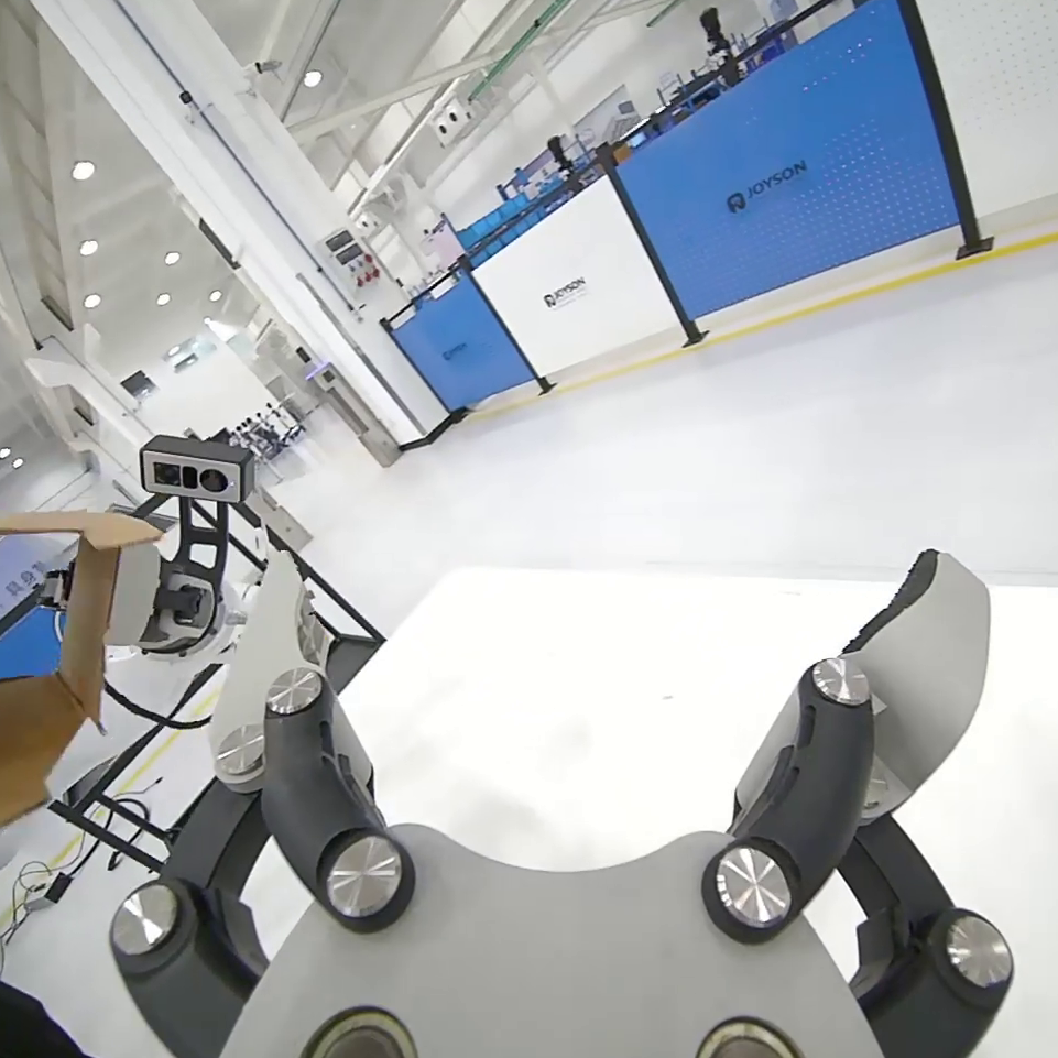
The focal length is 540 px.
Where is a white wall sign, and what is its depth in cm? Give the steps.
Pixel: (579, 292)
Edge pixels: (540, 223), (603, 352)
Size in pixels = sqrt((603 - 540)^2 + (352 - 223)^2) = 144 px
Physical size ≈ 77.6 cm
Distance = focal length * physical size / size in pixels = 540 * 77.6 / 144 = 291.0 cm
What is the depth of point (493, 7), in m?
4.25
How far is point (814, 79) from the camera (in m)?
1.99
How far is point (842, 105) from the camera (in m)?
2.00
